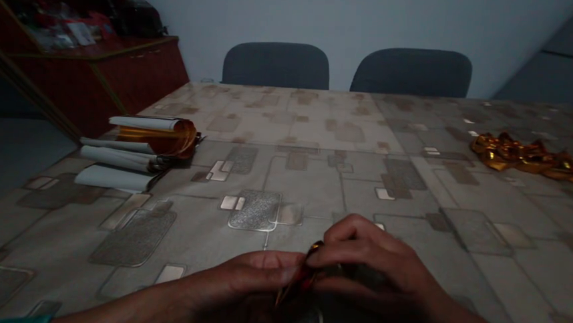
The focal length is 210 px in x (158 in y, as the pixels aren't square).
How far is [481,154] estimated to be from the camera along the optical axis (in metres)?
0.427

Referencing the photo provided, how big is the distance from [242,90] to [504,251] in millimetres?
731

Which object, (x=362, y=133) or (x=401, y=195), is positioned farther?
(x=362, y=133)

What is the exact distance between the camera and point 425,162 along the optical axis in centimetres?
42.4

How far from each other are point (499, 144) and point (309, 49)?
2.156ft

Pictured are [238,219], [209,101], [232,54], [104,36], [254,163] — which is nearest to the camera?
[238,219]

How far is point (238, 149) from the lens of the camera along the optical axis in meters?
0.431

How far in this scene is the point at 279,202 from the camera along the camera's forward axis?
33.5 centimetres

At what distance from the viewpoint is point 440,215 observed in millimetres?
330

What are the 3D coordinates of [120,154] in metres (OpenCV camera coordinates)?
(-0.258, -0.016, 0.328)

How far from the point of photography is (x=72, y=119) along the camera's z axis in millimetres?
1149

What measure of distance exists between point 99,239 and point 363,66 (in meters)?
0.842

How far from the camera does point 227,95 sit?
62.9cm

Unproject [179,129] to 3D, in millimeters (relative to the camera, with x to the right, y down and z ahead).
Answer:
(-209, -84, 403)

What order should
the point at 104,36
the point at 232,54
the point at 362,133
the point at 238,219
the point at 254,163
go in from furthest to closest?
the point at 104,36 → the point at 232,54 → the point at 362,133 → the point at 254,163 → the point at 238,219

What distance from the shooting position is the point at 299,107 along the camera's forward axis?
1.918 feet

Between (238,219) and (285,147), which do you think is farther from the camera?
(285,147)

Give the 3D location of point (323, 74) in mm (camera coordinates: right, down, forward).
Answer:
(140, -430, 726)

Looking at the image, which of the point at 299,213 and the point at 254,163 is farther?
the point at 254,163

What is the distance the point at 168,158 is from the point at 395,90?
74.3cm

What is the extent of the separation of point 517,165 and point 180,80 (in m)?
1.965

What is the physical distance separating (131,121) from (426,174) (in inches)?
21.74

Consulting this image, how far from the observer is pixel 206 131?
1.555ft
